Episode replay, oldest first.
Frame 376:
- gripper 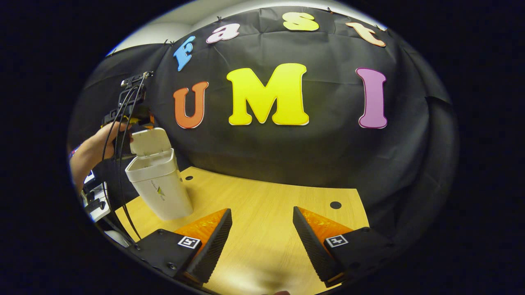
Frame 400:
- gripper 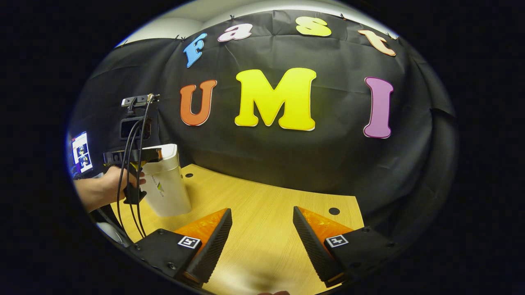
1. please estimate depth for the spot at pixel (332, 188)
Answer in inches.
22.1 inches.
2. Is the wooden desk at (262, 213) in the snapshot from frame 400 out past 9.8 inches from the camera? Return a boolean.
True
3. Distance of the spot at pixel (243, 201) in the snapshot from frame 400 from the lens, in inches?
It's roughly 21.2 inches from the lens.
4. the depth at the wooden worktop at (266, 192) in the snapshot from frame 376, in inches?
It's 23.3 inches away.
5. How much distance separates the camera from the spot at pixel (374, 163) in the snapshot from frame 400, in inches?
The depth is 16.9 inches.
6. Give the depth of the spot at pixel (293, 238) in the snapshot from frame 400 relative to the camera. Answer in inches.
13.6 inches.
